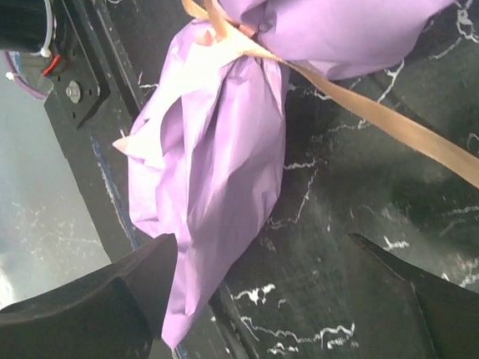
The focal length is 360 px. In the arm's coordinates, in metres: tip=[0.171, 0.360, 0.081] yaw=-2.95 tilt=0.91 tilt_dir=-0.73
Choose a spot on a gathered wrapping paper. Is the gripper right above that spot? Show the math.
Gathered wrapping paper: pixel (202, 148)
Going straight down, the gripper lands at: (331, 209)
Offset right in the image ~ -0.027 m
Offset up in the image ~ 0.037 m
Image right, in the arm's axes = (cos(yaw), sin(yaw)) = (cos(-2.95), sin(-2.95)) = (-0.982, -0.190)
Image up, in the arm's axes = (-sin(yaw), cos(yaw)) = (0.190, -0.982)
Move = offset right * image right + offset up * image up = -0.027 * (-0.982, -0.190) + 0.037 * (0.190, -0.982) = (0.034, -0.031) m
Goal = tip + move = (0.171, 0.360) + (0.034, -0.031) = (0.205, 0.329) m
Length of the move = sqrt(0.034**2 + (-0.031)**2) = 0.046 m
Lined up (within 0.02 m)? 0.046 >= 0.02, so no
